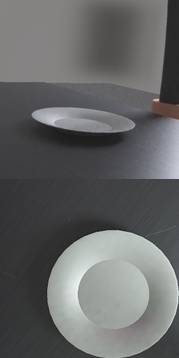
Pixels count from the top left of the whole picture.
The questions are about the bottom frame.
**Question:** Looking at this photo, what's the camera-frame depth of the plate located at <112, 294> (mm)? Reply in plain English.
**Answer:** Along the camera's viewing axis, the plate located at <112, 294> is 328 mm out.

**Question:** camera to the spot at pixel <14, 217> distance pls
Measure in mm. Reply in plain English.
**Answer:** Measured from the camera, the spot at pixel <14, 217> is 337 mm away.

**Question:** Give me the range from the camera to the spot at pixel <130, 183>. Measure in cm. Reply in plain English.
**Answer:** In this image, the depth of the spot at pixel <130, 183> is roughly 31.2 cm.

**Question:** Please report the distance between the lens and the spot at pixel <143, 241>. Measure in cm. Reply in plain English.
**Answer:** The z-distance from the camera to the spot at pixel <143, 241> is 30.4 cm.

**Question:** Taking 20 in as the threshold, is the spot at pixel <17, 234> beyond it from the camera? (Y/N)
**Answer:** N

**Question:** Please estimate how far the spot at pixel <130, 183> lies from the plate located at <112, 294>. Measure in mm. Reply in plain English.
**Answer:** Measured point to point, the spot at pixel <130, 183> and the plate located at <112, 294> are 145 mm apart.

